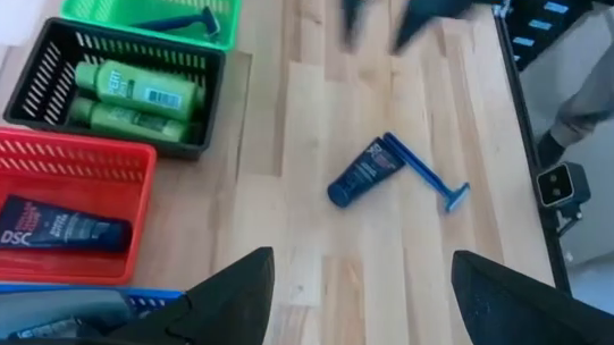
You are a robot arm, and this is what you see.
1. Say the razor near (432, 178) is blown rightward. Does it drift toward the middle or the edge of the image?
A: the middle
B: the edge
B
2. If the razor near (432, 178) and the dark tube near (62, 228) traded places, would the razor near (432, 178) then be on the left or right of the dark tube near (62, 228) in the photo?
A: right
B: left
B
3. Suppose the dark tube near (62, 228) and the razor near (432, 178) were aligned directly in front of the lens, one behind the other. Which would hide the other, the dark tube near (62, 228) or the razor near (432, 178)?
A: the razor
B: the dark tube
B
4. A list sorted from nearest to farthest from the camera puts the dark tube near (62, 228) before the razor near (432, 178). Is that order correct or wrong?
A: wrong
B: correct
B
